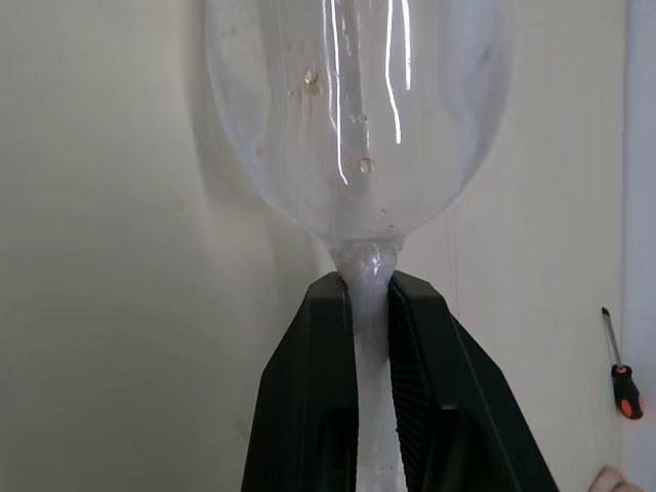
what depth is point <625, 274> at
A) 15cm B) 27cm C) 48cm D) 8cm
C) 48cm
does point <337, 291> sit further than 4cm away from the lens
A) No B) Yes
B) Yes
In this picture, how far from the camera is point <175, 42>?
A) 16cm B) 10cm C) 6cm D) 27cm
B) 10cm
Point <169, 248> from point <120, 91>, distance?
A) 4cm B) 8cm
A) 4cm
